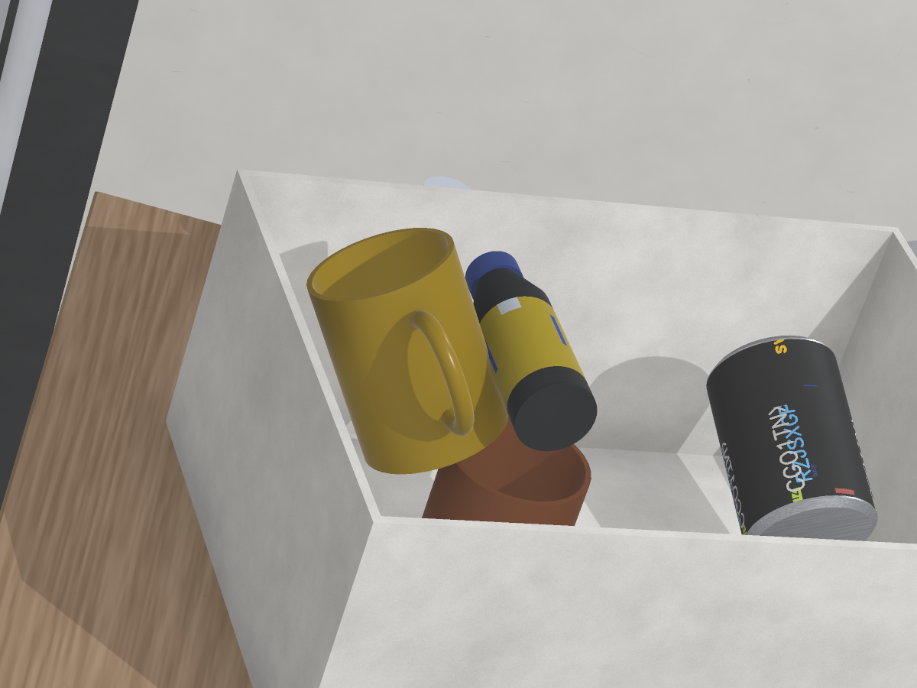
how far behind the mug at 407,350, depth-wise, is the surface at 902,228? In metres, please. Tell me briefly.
0.73 metres more distance.
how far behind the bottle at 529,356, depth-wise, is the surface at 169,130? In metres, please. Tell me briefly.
0.71 metres more distance.
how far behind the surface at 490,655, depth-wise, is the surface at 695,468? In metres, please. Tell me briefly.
0.35 metres more distance.
